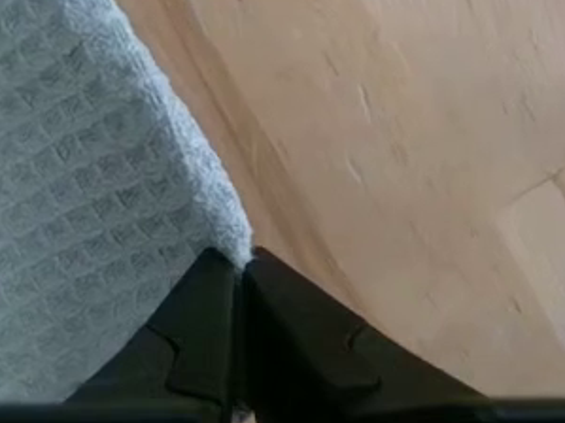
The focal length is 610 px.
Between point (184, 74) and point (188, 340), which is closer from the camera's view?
point (188, 340)

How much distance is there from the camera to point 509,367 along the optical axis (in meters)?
0.16

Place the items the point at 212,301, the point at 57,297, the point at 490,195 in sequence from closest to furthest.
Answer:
the point at 212,301 → the point at 57,297 → the point at 490,195

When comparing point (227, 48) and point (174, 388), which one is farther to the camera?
point (227, 48)

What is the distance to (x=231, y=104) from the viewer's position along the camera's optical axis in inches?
5.54

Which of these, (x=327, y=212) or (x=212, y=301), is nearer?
(x=212, y=301)

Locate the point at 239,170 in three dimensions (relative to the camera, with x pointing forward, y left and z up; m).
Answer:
(0.143, 0.011, 0.009)

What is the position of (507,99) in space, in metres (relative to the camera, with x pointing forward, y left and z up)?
(0.152, -0.052, 0.027)

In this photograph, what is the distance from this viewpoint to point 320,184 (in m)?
0.15

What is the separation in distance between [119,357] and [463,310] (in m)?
0.11

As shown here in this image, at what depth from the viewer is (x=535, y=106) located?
15.3cm

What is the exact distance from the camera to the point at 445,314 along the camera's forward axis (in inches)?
6.09

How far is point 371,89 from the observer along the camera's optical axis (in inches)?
5.75

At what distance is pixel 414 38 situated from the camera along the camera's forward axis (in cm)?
14.7

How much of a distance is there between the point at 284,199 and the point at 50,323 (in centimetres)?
6.0

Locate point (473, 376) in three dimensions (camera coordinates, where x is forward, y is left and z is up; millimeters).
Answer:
(157, -44, -39)

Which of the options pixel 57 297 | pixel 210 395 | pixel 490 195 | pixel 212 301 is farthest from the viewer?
pixel 490 195

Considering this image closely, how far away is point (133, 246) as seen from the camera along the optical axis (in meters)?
0.12

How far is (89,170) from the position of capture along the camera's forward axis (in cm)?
12.2

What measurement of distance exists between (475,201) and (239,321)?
3.36 inches

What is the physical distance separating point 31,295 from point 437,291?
9.4 centimetres

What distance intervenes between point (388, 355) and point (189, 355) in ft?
0.07
